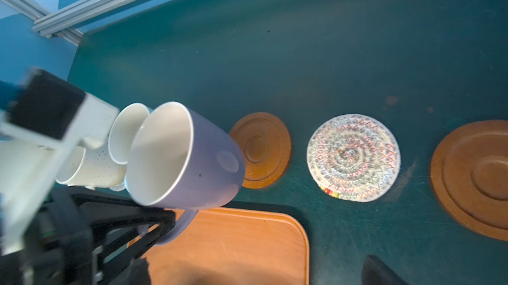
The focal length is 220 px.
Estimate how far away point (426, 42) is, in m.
0.286
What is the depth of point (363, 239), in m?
0.257
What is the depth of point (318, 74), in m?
0.336
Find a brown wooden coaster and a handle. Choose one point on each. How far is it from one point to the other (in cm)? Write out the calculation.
Brown wooden coaster: at (498, 162), depth ~ 22.3 cm
Handle: at (188, 216), depth ~ 21.9 cm
Gap in the image plane ~ 31.2 cm
Depth gap = 22.3 - 21.9 = 0.4 cm
Total distance = sqrt(gap in the image plane**2 + depth gap**2) = sqrt(31.2**2 + 0.4**2) = 31.2 cm
